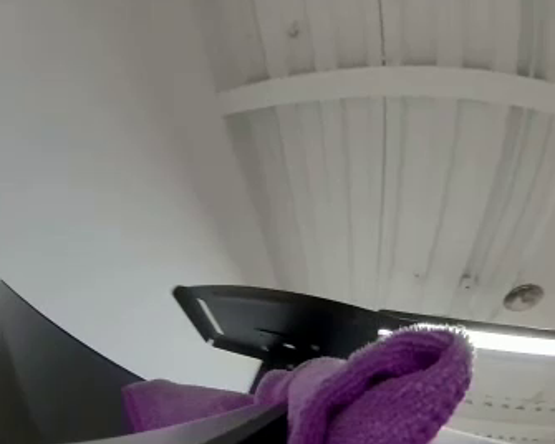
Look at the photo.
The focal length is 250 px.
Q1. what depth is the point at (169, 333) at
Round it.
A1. 36 inches

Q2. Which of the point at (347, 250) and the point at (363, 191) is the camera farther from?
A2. The point at (347, 250)

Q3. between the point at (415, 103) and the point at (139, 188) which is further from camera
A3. The point at (415, 103)

